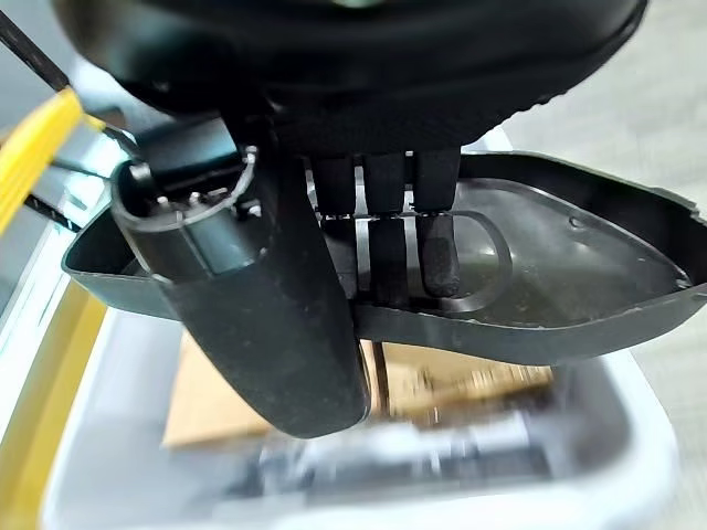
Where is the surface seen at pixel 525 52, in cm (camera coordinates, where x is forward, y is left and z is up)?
(4.5, -2.3, 3.0)

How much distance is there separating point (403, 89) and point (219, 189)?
33 millimetres

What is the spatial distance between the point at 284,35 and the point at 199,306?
43mm

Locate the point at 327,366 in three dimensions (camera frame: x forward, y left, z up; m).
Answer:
(0.079, 0.006, -0.022)

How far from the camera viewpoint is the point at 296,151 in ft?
0.222

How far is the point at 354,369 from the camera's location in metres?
0.089

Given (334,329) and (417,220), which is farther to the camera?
(417,220)

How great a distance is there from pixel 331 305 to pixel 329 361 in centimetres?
1.4

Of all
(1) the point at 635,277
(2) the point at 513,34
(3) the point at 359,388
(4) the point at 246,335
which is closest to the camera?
(2) the point at 513,34

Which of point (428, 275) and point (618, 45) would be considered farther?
point (428, 275)

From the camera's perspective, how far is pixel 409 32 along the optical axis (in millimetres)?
42

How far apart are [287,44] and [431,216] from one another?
0.086 meters

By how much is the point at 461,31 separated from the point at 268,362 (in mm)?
65

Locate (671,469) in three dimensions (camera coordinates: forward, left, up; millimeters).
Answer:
(170, -166, -102)

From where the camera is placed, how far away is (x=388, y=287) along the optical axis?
0.364 feet

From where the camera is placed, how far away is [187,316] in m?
0.060

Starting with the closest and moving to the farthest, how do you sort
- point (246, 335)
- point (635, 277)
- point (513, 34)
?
point (513, 34) < point (246, 335) < point (635, 277)

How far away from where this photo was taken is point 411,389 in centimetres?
28.1

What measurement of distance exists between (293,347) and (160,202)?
36mm

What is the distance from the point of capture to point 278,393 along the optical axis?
0.258ft

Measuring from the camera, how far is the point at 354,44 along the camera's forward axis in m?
0.043

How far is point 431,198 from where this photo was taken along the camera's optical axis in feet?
0.373

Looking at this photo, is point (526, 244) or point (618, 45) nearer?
point (618, 45)
